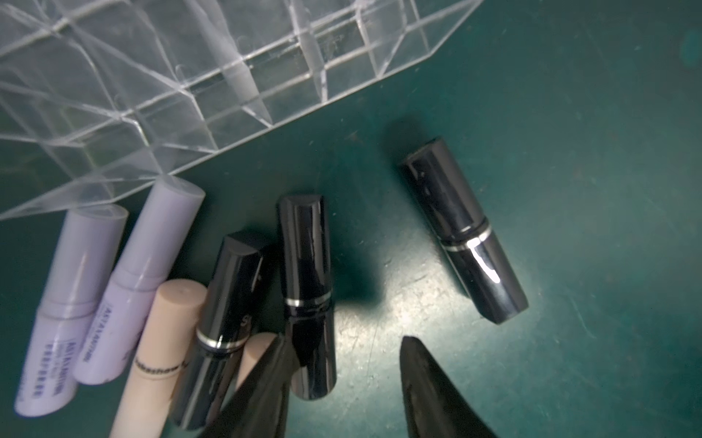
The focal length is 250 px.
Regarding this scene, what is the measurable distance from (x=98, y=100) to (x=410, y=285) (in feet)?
0.471

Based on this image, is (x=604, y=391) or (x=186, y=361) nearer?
(x=186, y=361)

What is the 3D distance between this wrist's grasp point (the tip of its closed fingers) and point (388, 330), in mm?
29

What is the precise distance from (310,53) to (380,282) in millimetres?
94

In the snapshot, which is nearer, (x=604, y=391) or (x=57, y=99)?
(x=57, y=99)

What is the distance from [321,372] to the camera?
10.0 cm

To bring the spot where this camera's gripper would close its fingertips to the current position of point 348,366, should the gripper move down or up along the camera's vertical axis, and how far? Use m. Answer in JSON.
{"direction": "down", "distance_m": 0.019}

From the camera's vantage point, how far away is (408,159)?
0.306ft

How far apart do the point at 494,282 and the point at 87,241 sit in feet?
0.512

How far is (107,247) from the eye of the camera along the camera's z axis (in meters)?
0.098

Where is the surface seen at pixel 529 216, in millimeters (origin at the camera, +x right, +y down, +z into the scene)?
(84, 2, 113)

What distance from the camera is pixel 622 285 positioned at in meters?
0.122

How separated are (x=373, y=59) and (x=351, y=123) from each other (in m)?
0.025

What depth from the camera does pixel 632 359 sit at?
0.422 feet

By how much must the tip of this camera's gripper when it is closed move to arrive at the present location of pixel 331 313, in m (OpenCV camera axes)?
(-0.006, -0.011, 0.007)

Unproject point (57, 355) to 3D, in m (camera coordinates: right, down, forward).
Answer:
(-0.113, 0.053, 0.096)

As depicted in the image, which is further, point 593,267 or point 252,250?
point 593,267

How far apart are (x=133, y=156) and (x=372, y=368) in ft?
0.444

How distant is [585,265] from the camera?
4.67 inches

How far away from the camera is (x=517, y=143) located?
10.7 centimetres

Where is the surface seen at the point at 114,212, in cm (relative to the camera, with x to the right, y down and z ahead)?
(-9.3, 0.0, 9.8)

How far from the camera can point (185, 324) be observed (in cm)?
9.9

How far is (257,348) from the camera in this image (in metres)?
0.104

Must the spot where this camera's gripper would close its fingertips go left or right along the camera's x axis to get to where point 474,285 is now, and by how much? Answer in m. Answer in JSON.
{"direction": "right", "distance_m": 0.050}

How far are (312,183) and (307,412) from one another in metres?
0.105
